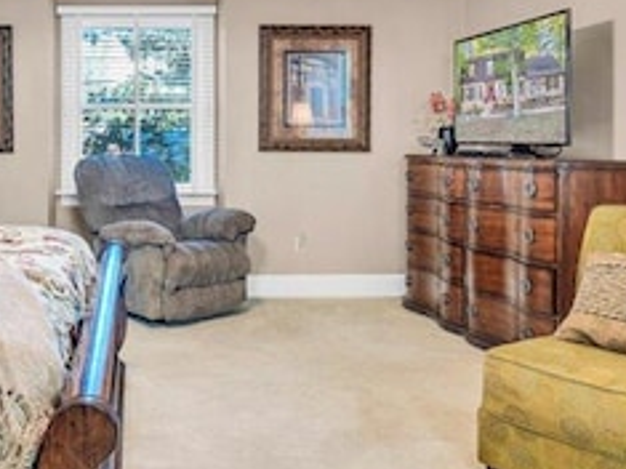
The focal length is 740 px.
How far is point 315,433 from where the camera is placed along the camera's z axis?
3.10 m

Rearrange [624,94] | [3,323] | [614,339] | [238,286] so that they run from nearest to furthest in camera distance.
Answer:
[3,323] → [614,339] → [624,94] → [238,286]

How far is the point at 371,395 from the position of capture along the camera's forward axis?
141 inches

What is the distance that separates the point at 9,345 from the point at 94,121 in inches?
176

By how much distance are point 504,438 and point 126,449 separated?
1.30 metres

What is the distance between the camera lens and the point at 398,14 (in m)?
5.53

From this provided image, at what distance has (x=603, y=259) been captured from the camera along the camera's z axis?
2823 millimetres

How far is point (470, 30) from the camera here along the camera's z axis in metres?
5.55

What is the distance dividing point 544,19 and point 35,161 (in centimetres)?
331

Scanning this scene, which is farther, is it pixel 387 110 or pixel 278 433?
pixel 387 110

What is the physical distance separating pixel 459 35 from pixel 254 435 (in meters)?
3.65

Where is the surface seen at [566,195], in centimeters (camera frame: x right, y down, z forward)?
(116, -21, 391)

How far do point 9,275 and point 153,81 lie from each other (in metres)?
4.07

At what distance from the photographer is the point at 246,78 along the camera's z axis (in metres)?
5.32

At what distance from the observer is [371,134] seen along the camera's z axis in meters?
5.59

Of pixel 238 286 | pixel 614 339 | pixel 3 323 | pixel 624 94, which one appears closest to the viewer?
pixel 3 323

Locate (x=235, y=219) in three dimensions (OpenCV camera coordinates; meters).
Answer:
(-0.54, -0.10, 4.96)

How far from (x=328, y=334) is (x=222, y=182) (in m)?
1.52

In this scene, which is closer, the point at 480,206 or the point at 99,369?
the point at 99,369

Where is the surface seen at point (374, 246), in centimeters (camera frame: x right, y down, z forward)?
(40, 6, 569)

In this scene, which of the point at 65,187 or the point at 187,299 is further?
the point at 65,187

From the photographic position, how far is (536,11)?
15.5 ft

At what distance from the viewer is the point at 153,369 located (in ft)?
12.3
